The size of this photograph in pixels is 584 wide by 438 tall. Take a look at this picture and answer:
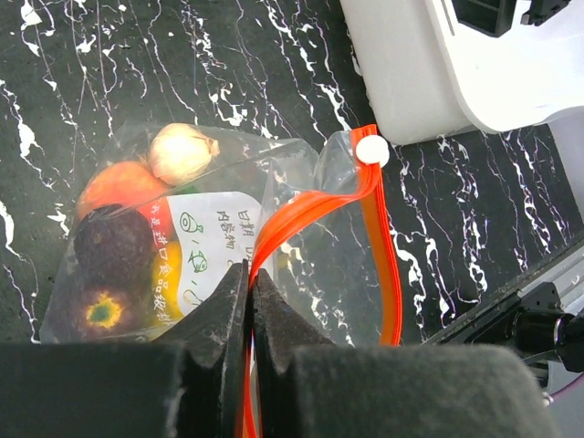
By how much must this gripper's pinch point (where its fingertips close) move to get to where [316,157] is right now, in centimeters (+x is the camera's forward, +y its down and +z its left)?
(28.6, -8.7, -4.1)

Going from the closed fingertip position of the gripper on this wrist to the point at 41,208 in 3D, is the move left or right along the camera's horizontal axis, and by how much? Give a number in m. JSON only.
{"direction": "left", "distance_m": 0.188}

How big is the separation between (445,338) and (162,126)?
1.349 feet

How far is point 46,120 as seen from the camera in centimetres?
31.2

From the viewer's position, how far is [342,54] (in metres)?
0.478

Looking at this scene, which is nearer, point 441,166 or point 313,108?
point 313,108

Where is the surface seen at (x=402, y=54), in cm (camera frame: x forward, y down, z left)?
(41.0, -16.7, -11.1)

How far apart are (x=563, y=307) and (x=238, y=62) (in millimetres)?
575

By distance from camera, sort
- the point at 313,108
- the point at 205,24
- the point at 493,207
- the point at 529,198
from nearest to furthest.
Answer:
the point at 205,24 < the point at 313,108 < the point at 493,207 < the point at 529,198

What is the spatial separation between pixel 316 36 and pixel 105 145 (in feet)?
0.898

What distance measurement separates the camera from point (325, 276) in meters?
0.427

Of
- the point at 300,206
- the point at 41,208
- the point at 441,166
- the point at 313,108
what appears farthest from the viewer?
the point at 441,166

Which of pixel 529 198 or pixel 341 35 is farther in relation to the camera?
pixel 529 198

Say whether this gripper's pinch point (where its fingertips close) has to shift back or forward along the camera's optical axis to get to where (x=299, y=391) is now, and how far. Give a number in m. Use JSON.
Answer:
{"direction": "back", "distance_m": 0.116}

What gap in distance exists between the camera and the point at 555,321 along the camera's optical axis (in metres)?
0.509

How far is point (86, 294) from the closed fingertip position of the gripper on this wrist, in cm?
21.6

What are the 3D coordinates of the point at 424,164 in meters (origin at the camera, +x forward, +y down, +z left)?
(0.521, -0.069, -0.168)

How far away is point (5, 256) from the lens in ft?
0.935

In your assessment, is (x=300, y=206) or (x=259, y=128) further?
(x=259, y=128)

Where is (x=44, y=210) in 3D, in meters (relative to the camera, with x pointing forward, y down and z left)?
(0.303, -0.007, 0.202)

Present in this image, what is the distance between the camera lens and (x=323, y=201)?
0.149 metres

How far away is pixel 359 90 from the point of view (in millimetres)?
484

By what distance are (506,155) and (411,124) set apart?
0.250m

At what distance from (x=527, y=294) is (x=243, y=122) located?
1.544 feet

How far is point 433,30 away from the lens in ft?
1.154

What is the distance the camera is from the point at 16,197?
0.965ft

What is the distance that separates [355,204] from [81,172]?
28.7 centimetres
